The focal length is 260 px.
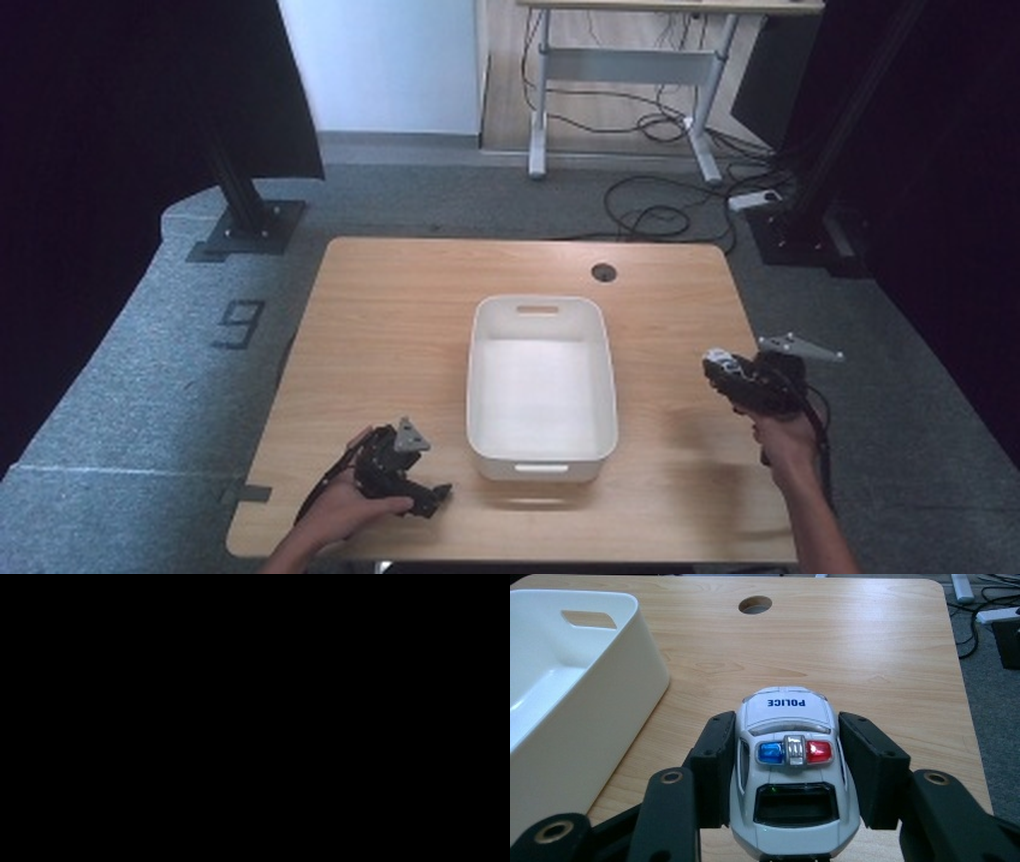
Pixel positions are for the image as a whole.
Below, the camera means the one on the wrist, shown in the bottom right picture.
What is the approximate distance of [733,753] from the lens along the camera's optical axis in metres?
0.09

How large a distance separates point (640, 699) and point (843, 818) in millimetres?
226

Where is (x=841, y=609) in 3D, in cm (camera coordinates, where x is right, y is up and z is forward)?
(10.4, 14.7, 34.8)

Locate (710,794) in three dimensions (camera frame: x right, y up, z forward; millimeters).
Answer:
(-15, -22, 75)

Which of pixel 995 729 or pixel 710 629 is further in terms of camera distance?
pixel 995 729

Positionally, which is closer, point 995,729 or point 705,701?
point 705,701

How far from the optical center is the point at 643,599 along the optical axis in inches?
16.97

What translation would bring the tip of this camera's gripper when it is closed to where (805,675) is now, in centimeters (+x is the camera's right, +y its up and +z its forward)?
(3.6, 5.5, 17.0)

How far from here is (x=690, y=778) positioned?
0.07 meters

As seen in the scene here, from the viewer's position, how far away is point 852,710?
24.8 centimetres

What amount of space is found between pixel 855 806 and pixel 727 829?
13.8 cm

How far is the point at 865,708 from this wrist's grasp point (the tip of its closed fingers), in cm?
16.2

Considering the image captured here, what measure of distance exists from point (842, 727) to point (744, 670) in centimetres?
21.7

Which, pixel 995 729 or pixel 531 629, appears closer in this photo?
pixel 531 629

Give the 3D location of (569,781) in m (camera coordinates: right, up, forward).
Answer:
(-0.141, -0.045, 0.188)

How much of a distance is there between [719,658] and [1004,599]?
178.5 centimetres

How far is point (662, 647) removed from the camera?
0.34 metres

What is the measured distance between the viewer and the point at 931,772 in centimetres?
7.1

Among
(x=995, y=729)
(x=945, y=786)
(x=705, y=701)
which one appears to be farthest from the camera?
(x=995, y=729)

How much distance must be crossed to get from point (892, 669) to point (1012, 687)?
115.1cm

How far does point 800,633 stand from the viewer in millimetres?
327

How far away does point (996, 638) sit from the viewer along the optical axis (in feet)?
3.91

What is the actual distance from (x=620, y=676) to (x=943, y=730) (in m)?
0.28

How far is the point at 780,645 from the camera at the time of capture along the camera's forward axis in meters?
0.32

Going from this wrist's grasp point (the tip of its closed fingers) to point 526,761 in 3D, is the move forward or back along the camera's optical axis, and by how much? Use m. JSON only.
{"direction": "forward", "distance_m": 0.041}

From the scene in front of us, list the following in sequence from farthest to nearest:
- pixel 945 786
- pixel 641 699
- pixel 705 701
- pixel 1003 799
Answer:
pixel 1003 799 > pixel 705 701 > pixel 641 699 > pixel 945 786

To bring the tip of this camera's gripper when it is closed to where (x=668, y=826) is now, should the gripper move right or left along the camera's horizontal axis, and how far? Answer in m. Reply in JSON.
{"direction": "left", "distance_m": 0.029}
